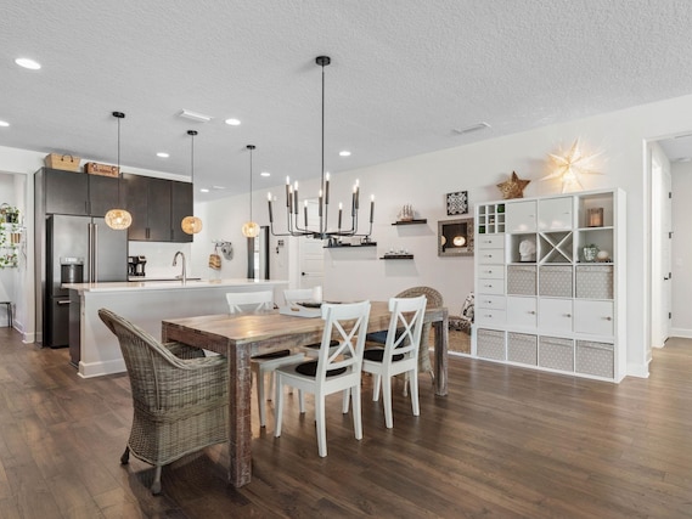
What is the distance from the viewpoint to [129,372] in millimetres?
2268

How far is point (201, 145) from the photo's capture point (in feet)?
17.5

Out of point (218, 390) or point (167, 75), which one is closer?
point (218, 390)

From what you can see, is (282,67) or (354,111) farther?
(354,111)

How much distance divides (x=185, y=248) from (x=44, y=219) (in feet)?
7.35

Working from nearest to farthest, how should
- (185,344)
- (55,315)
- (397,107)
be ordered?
(185,344) < (397,107) < (55,315)

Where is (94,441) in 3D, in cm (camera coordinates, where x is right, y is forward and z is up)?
(-160, 264, -116)

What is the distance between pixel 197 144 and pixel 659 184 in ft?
19.5

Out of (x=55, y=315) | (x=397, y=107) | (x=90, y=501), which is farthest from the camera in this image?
(x=55, y=315)

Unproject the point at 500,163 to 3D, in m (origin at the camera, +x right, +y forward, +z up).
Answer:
(1.87, 5.12, 1.16)

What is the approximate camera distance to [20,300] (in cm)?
649

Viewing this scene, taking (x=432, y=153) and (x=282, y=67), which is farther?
(x=432, y=153)

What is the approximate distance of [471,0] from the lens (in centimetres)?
245

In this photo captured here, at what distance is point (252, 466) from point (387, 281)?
13.9 feet

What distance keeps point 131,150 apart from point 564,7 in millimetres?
5129

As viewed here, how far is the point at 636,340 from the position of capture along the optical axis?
4.22 m

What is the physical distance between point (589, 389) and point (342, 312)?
8.72 ft

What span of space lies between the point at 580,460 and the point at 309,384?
1629 mm

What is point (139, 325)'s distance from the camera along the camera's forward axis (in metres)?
4.50

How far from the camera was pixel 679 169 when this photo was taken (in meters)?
6.24

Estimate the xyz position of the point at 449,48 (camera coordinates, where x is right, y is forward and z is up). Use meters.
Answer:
(0.73, 2.97, 1.49)

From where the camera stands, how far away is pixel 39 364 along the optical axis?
455 cm

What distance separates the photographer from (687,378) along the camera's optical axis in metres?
4.12
